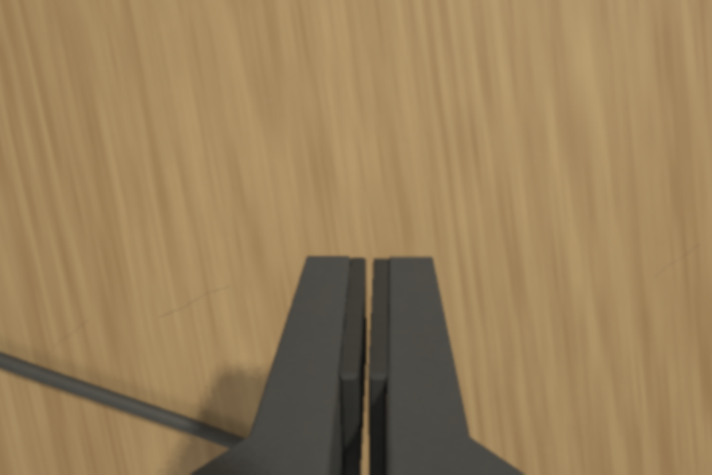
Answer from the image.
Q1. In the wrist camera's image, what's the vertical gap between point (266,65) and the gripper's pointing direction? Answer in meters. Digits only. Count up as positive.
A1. +0.019

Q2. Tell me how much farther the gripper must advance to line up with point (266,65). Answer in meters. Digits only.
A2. 0.069

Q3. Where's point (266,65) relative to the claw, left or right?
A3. left

